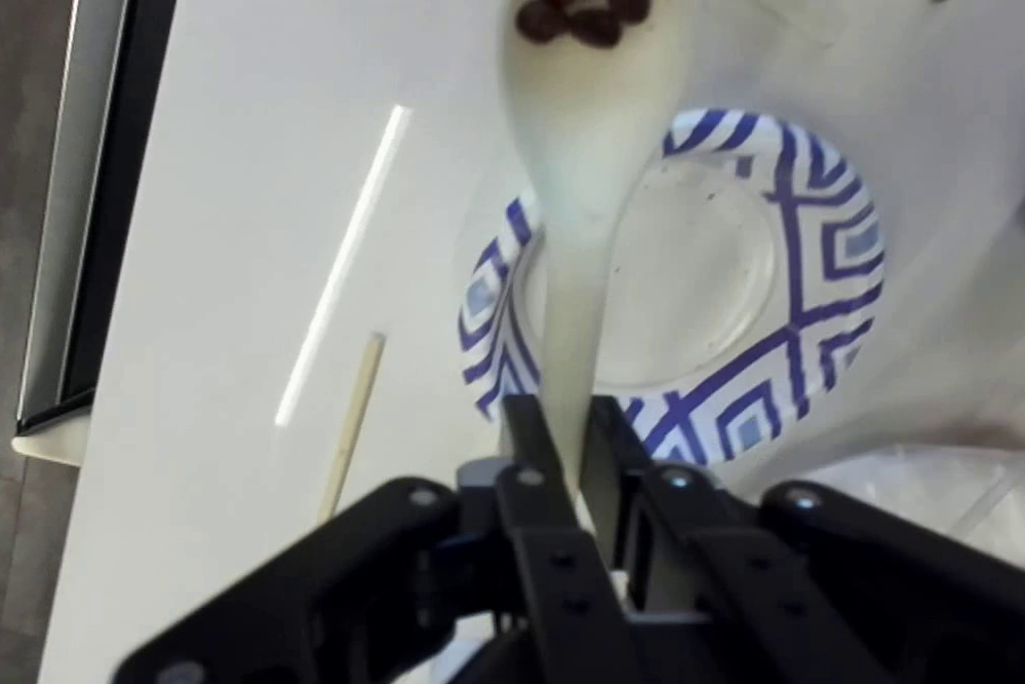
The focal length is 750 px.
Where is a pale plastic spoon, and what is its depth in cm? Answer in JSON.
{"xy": [591, 99], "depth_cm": 15.5}
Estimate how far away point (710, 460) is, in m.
0.306
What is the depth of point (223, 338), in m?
0.302
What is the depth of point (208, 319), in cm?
29.6
